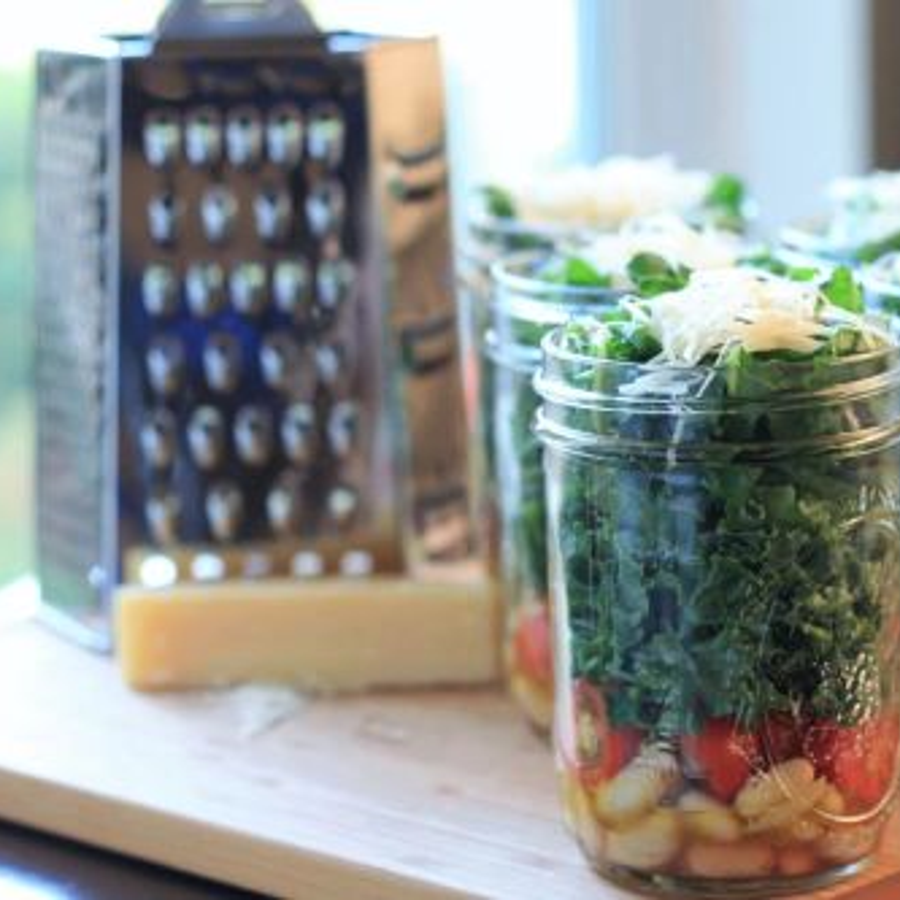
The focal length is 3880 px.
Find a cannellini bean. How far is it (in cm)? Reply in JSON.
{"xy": [731, 860], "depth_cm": 91.1}
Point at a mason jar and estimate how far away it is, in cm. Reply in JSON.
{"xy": [725, 612], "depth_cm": 89.4}
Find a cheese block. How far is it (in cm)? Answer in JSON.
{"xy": [312, 633], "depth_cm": 110.0}
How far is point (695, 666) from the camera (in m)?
0.900
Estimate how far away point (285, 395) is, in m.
1.125
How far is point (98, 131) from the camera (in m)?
1.116
